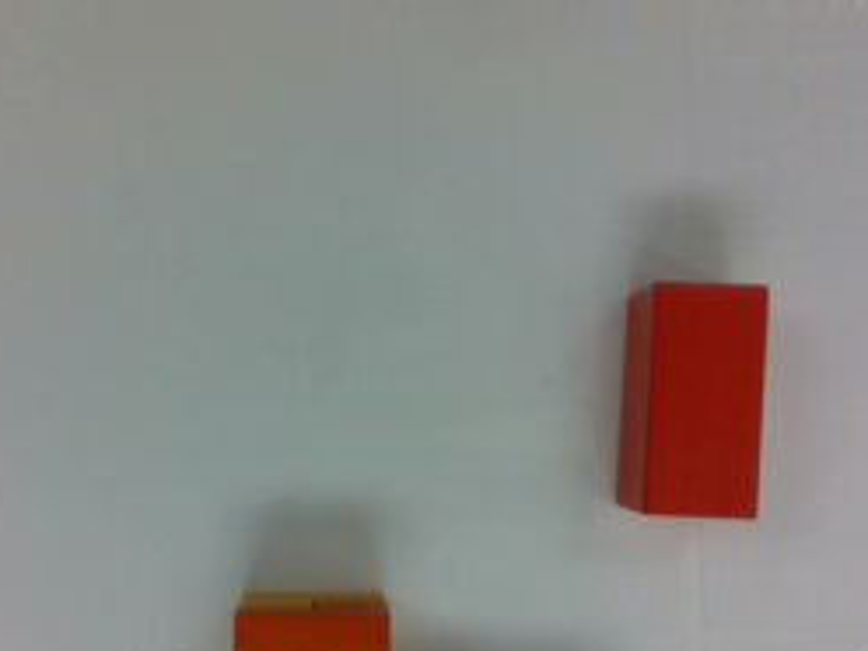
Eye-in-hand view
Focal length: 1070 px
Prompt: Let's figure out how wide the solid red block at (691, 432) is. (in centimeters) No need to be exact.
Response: 3 centimeters.

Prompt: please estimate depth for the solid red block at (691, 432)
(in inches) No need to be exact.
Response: 11 inches.

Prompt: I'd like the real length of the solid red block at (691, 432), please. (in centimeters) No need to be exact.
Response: 6 centimeters.

